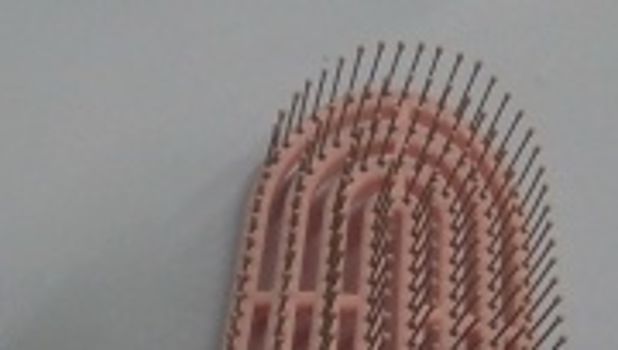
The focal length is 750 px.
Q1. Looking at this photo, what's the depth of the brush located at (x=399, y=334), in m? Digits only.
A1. 0.165

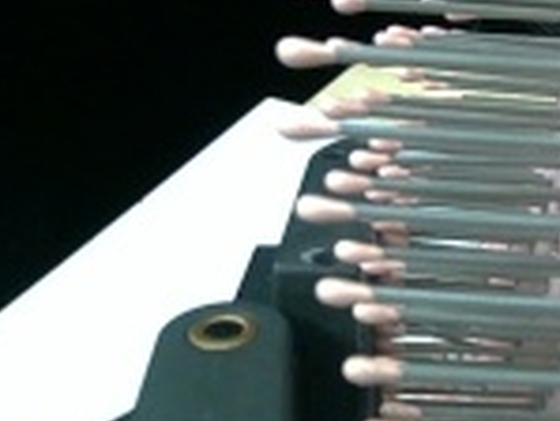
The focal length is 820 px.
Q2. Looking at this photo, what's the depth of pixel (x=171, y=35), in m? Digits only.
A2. 1.119

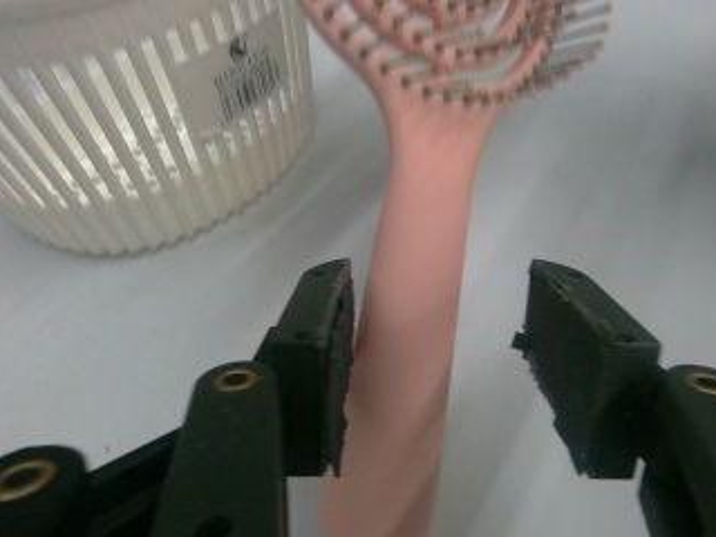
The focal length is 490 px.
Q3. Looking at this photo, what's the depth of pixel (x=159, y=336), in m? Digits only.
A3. 0.183

